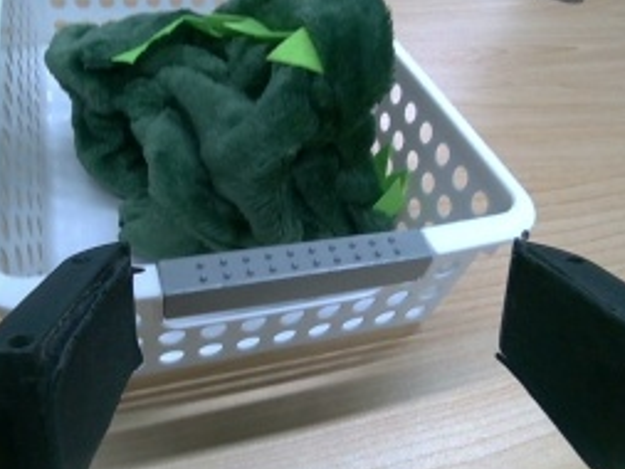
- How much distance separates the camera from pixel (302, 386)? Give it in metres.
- approx. 0.206 metres
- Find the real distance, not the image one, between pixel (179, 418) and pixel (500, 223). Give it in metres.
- approx. 0.128 metres
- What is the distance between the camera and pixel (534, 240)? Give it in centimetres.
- approx. 28.9 centimetres
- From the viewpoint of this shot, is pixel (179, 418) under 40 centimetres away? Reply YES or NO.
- YES
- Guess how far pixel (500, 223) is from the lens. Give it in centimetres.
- approx. 17.6 centimetres
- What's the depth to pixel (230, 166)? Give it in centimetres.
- approx. 17.8 centimetres
